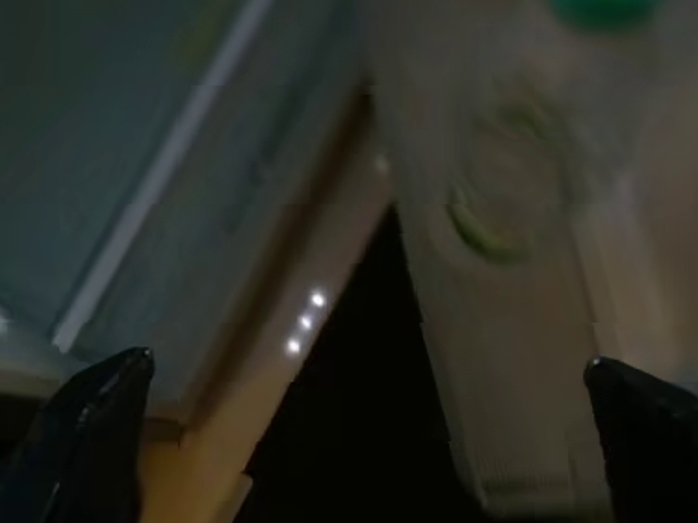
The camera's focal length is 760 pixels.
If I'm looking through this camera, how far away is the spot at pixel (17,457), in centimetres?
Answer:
7.8 centimetres
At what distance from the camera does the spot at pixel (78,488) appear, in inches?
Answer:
3.0 inches
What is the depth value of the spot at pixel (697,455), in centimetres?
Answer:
8.6 centimetres
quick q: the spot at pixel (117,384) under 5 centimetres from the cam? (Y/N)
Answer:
N
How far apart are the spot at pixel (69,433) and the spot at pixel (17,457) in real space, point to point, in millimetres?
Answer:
6 millimetres
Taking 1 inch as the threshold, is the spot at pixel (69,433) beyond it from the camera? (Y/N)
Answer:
Y
